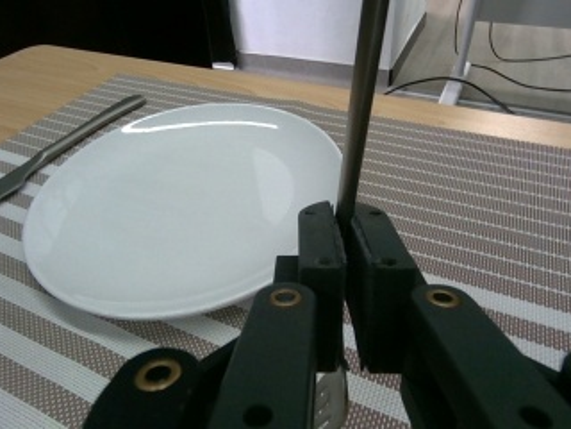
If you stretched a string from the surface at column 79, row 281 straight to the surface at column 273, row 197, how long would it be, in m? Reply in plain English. Around 0.121 m.
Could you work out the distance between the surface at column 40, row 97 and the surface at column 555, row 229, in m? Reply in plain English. Estimated: 0.474 m.
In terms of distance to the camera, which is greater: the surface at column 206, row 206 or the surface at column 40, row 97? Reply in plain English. The surface at column 40, row 97 sits farther back.
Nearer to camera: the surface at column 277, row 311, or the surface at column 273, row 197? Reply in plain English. Should be the surface at column 277, row 311.
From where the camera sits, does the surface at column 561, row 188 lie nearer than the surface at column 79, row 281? nope
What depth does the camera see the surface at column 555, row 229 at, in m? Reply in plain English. About 0.219 m.
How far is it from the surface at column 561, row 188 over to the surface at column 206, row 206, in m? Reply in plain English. About 0.233 m, straight-line.
